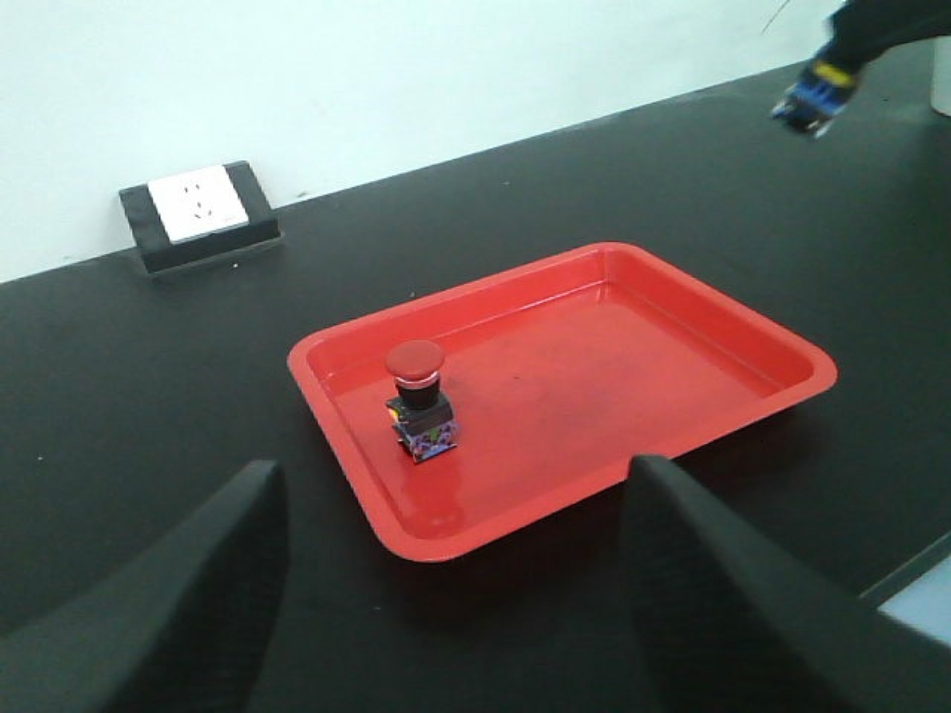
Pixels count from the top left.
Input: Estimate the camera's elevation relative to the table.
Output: 0.343 metres
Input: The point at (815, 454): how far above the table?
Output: 0.000 metres
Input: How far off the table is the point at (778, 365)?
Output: 0.017 metres
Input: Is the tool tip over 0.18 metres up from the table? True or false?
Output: True
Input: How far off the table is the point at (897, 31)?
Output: 0.255 metres
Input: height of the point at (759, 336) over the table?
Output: 0.028 metres
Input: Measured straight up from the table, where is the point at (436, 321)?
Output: 0.018 metres
